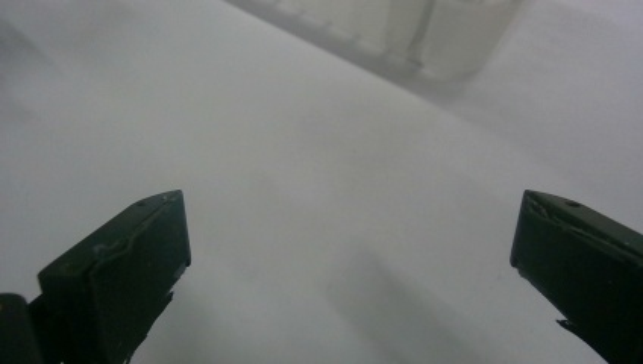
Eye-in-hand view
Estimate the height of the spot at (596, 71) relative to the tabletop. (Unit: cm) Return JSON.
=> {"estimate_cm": 0.0}
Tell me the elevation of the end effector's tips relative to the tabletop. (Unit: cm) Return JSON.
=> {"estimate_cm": 4.7}
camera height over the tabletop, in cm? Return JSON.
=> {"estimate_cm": 14.8}
